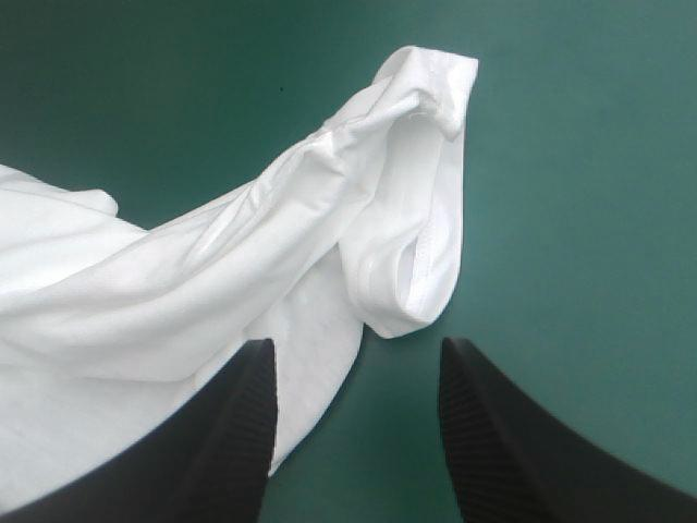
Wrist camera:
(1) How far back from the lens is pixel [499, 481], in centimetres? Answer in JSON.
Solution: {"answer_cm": 7.9}
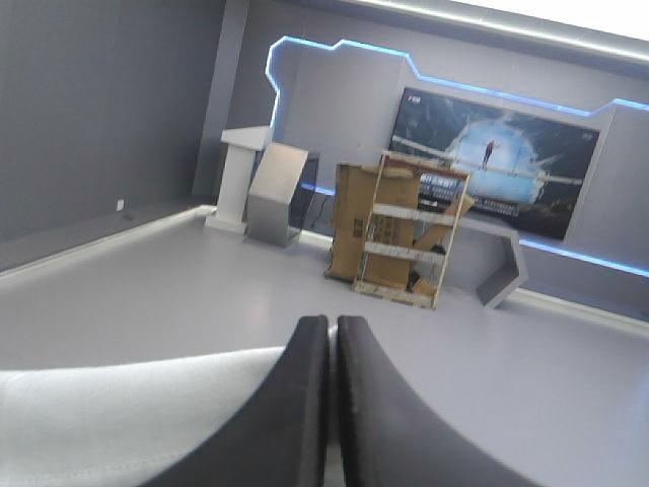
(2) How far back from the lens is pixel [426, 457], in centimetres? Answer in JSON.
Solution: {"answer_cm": 6.7}
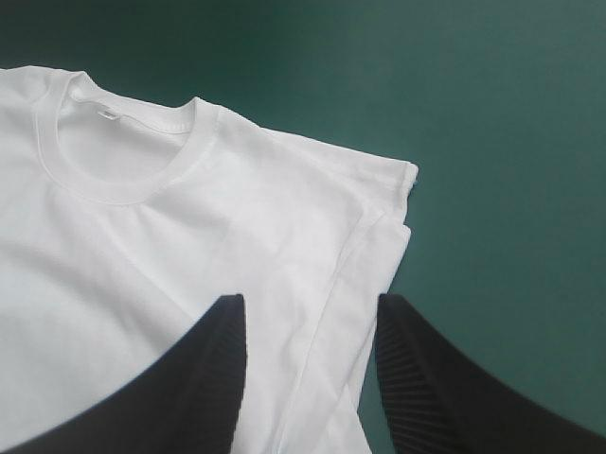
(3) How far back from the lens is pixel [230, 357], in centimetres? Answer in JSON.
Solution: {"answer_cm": 10.1}
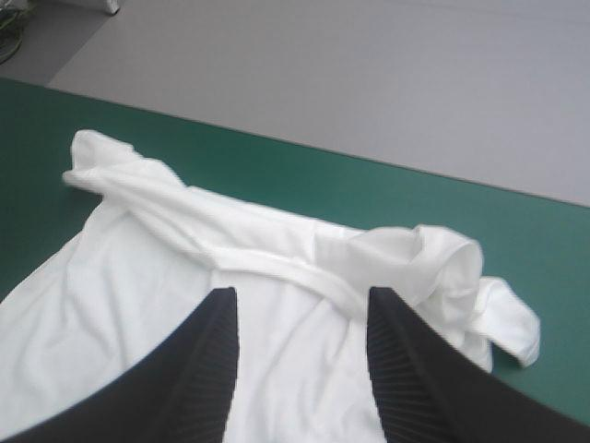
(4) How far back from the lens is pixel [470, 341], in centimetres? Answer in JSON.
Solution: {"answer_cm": 45.0}
